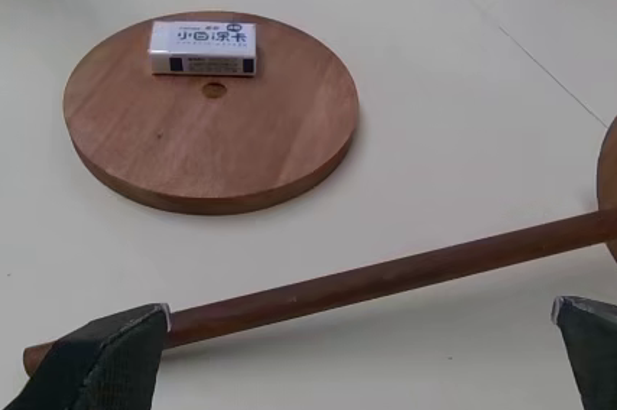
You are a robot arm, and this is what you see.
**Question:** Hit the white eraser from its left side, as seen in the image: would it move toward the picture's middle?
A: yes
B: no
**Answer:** A

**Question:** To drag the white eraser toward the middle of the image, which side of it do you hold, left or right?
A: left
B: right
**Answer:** B

